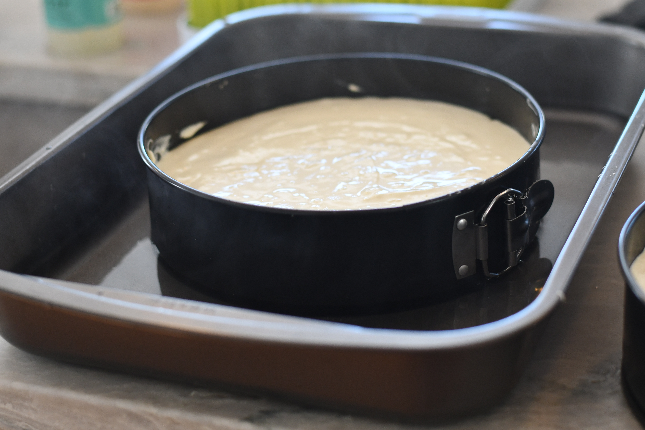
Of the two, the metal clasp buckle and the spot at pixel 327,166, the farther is the spot at pixel 327,166.
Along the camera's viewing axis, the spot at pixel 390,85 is 78.0 centimetres out.
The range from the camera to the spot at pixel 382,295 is 54.9 centimetres.
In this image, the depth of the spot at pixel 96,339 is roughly 50.1 centimetres.
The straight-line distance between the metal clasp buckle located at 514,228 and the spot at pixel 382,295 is 8.5 centimetres.
